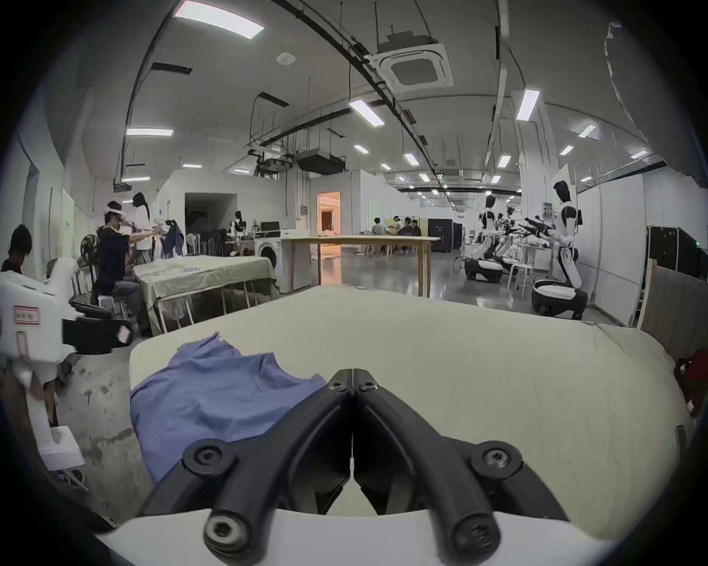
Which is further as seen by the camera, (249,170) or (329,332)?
(249,170)

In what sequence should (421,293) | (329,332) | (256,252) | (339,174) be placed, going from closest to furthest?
(329,332), (421,293), (256,252), (339,174)

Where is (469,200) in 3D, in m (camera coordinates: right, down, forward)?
(4.213, -3.031, 6.518)

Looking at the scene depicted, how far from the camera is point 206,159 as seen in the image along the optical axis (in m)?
4.740

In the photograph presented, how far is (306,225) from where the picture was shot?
25.664 ft

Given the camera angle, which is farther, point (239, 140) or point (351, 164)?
point (351, 164)

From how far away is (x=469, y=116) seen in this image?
451.6 cm

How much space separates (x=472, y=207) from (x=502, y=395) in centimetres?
794.1

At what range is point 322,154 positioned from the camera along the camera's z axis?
226.01 inches

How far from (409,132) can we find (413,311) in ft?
18.655

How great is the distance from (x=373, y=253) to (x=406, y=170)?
3639mm

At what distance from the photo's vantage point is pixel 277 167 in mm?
6445

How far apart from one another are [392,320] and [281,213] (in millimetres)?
7789

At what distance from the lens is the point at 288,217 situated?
7.492 metres

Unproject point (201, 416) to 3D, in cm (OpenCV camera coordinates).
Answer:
(-28.5, 24.9, 26.9)

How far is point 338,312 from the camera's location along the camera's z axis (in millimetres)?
858

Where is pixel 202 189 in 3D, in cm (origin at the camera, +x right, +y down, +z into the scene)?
(-466.5, -290.0, 492.6)

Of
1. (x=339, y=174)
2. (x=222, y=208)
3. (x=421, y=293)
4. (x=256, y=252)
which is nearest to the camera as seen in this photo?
(x=421, y=293)

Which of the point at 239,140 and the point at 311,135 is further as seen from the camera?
the point at 311,135

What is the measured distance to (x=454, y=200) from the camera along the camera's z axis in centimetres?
684.1

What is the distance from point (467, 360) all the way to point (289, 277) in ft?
7.875

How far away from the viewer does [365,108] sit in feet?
10.537

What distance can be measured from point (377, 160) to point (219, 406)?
28.850ft
